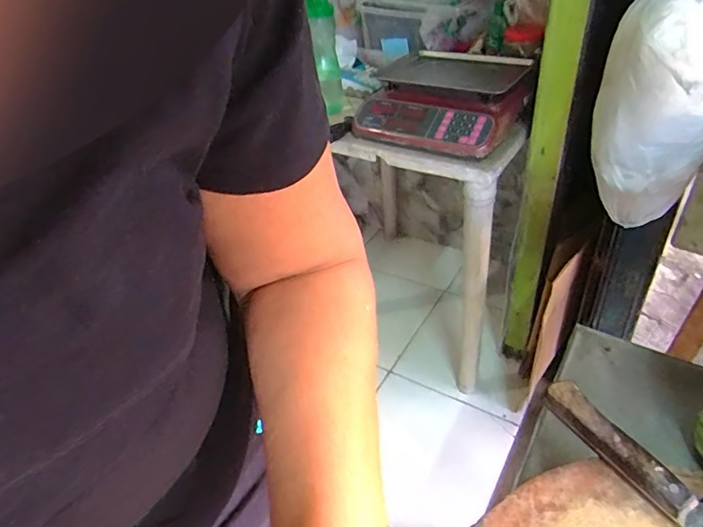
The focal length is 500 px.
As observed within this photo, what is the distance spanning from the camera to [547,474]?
0.422 meters

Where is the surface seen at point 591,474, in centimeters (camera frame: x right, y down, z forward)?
(20.9, 18.4, 42.0)

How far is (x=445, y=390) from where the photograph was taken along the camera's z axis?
1375mm

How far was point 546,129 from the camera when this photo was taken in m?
1.013

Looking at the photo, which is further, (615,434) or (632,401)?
(632,401)

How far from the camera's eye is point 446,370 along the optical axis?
4.593 ft

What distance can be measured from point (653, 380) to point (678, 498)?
0.247 meters

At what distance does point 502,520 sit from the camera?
397 millimetres

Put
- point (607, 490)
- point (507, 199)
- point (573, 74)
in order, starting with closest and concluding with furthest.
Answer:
1. point (607, 490)
2. point (573, 74)
3. point (507, 199)

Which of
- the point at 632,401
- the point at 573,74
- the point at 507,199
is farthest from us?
the point at 507,199

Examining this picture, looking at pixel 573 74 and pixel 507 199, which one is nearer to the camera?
pixel 573 74

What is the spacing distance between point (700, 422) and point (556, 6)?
0.723 metres

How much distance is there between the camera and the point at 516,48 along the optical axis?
1.100 m

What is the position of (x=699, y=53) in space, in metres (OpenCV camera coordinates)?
(0.413, -0.250, 0.563)

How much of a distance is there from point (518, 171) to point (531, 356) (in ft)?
1.900

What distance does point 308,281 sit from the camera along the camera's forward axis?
0.300 metres

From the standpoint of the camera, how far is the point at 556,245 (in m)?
1.062

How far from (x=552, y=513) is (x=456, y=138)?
0.723 m

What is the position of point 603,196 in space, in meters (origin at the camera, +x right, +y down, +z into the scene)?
(0.407, -0.107, 0.778)

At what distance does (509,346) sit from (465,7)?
2.993ft

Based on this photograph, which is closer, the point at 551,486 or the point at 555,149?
the point at 551,486

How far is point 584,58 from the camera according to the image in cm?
86.5

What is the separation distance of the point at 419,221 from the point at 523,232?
0.690m
